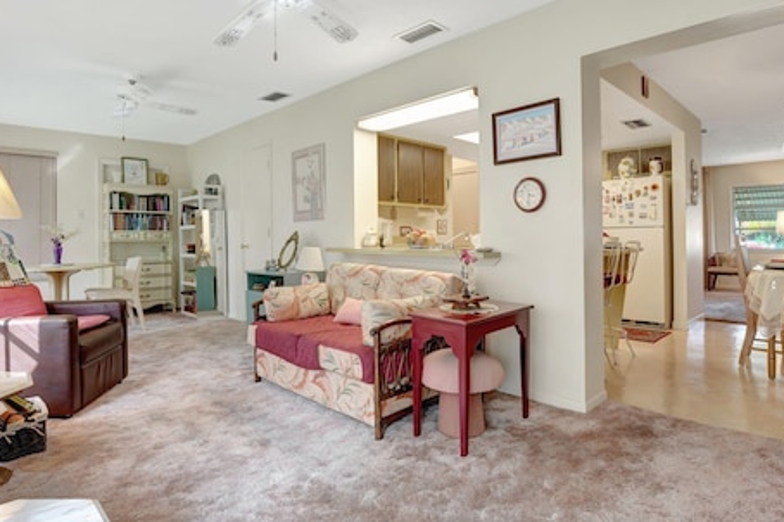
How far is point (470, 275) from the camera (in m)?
2.851
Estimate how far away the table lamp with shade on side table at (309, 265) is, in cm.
444.1
